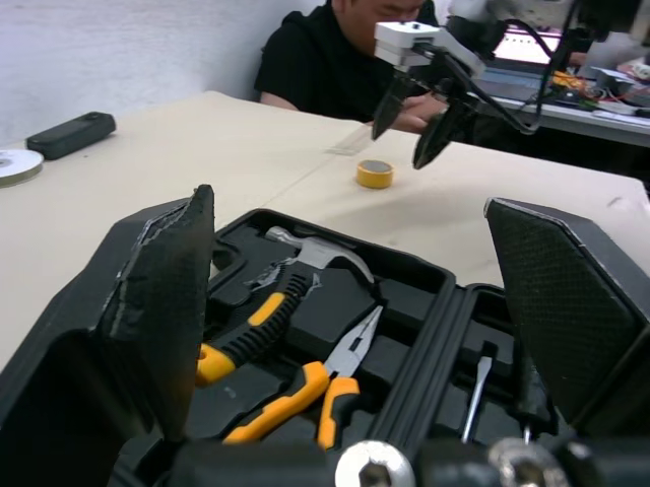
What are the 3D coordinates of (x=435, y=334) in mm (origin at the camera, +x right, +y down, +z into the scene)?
(63, 52, 230)

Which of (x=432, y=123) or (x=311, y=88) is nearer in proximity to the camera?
(x=432, y=123)

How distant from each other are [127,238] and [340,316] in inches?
7.22

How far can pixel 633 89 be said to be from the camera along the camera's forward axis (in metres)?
1.136

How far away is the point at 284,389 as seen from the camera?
0.195m

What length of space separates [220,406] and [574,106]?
1.301 m

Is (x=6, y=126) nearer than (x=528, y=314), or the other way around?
(x=528, y=314)

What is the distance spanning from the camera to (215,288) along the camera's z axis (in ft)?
0.826

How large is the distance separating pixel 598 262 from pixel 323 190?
16.16 inches

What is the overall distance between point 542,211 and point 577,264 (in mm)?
16

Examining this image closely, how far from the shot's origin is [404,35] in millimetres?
342

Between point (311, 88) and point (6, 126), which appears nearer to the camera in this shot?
point (6, 126)

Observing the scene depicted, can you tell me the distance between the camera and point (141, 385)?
0.060 meters

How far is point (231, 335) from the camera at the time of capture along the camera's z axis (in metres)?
0.212

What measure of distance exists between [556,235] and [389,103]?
38.6 cm

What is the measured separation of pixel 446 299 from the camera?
25.7 centimetres

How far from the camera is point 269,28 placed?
88.0cm

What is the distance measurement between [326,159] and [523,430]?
0.441 meters

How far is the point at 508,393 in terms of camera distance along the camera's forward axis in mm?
211

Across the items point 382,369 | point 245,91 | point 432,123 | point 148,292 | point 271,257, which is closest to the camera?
point 148,292

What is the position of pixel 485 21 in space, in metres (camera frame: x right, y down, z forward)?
(0.143, -0.200, 0.355)

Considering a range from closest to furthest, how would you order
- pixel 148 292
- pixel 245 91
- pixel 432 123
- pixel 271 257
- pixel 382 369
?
pixel 148 292, pixel 382 369, pixel 271 257, pixel 432 123, pixel 245 91

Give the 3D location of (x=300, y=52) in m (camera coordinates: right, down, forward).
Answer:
(-0.061, -0.440, 0.910)
